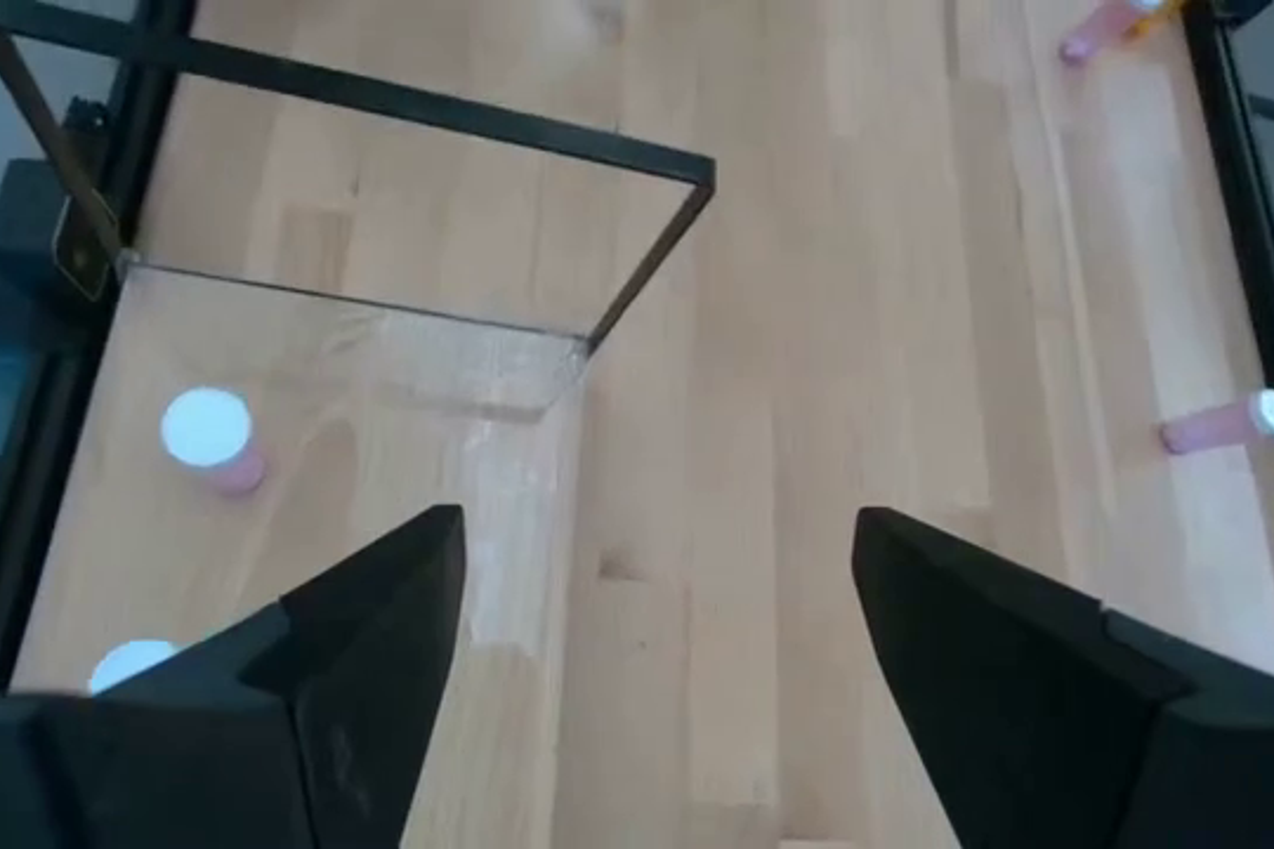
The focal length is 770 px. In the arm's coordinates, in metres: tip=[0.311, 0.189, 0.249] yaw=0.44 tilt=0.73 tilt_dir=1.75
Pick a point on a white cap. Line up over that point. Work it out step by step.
White cap: pixel (208, 420)
Going straight down, the gripper lands at: (487, 640)
Gap right in the image: about -0.100 m
Gap up in the image: about 0.062 m
Image right, in the arm's axes = (cos(yaw), sin(yaw)) = (cos(0.44), sin(0.44)) = (0.905, 0.426)
Image up, in the arm's axes = (-sin(yaw), cos(yaw)) = (-0.426, 0.905)
Move = gap right * image right + gap up * image up = -0.100 * (0.905, 0.426) + 0.062 * (-0.426, 0.905) = (-0.117, 0.014) m
New position = tip + move = (0.311, 0.189) + (-0.117, 0.014) = (0.194, 0.203) m
Length of the move = sqrt((-0.117)^2 + 0.014^2) = 0.118 m
Lined up to begin with (within 0.02 m)? 0.118 >= 0.02, so no
